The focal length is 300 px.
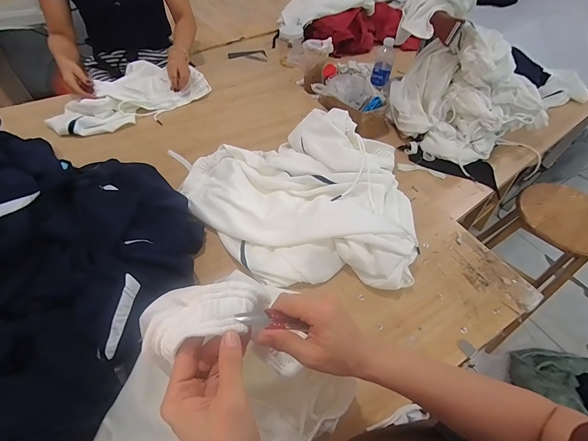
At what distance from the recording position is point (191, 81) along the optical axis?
91.5 cm

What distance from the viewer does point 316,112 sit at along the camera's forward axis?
72.3 cm

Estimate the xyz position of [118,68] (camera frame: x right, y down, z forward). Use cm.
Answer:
(-62.0, -54.0, 105.7)

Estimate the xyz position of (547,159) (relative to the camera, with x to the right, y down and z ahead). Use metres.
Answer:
(1.303, -0.312, 1.531)

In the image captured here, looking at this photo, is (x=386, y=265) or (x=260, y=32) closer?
(x=386, y=265)

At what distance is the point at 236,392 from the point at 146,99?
925mm

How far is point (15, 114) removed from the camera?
2.713 ft

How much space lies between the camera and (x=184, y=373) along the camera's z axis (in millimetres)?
247

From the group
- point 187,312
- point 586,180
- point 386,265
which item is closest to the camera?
point 187,312

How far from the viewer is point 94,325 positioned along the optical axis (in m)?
0.441

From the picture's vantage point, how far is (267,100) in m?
0.954

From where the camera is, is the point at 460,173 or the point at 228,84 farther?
the point at 228,84

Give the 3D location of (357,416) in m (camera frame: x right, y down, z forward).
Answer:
(0.096, 0.295, 0.448)

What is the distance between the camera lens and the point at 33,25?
4.397 feet

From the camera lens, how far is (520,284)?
0.577 metres

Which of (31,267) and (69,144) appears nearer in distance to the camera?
(31,267)

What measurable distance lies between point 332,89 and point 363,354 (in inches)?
31.01

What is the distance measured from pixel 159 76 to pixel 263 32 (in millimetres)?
629

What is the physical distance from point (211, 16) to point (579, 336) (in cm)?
215.9

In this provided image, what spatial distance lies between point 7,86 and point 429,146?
2.124 metres

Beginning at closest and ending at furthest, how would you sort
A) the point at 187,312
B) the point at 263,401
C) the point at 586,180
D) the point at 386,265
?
the point at 187,312 < the point at 263,401 < the point at 386,265 < the point at 586,180

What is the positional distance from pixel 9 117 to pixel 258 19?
1089mm

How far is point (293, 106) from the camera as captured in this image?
930mm
